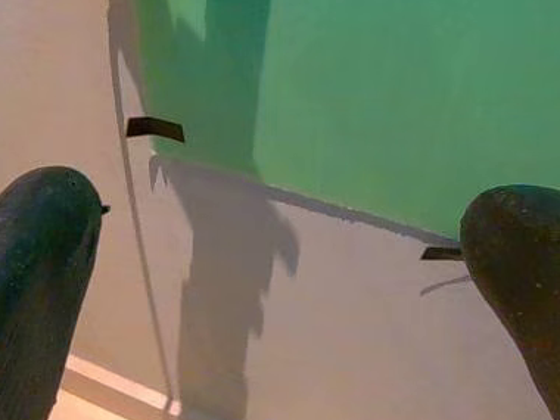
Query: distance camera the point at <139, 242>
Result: 57.7 centimetres
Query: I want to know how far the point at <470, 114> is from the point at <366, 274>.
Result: 17.7 centimetres
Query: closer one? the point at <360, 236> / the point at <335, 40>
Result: the point at <335, 40>
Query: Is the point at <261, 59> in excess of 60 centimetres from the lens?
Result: no
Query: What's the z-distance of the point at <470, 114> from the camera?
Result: 34.8 centimetres
